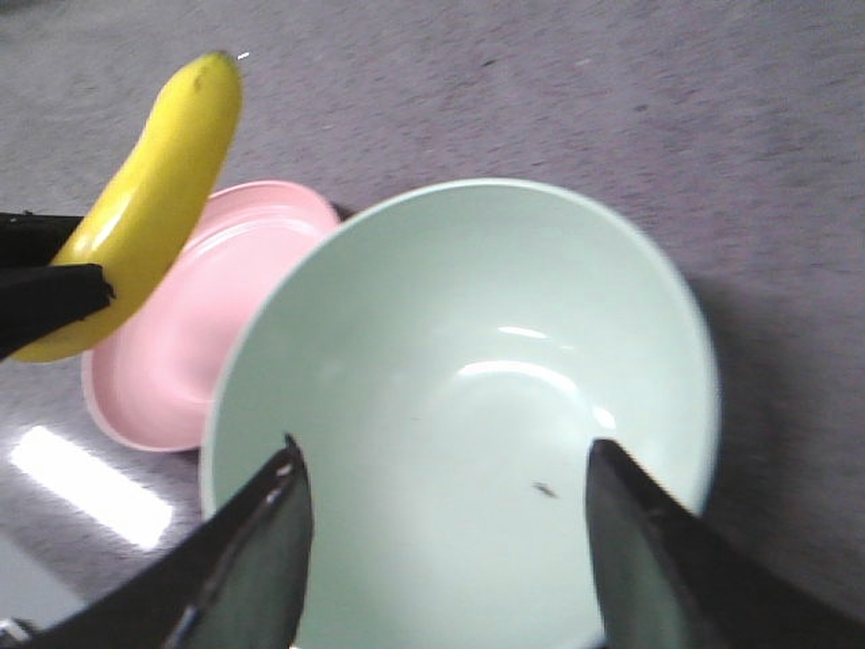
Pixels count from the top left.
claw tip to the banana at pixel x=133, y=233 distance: 23 centimeters
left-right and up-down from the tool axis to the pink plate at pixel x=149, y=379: Left by 19 centimeters and down by 13 centimeters
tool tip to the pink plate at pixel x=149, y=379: 38 centimeters
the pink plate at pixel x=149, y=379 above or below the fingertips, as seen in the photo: Above
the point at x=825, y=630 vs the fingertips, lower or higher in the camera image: Lower
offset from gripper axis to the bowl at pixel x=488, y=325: Right by 3 centimeters and down by 5 centimeters
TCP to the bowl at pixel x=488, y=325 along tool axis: 21 centimeters
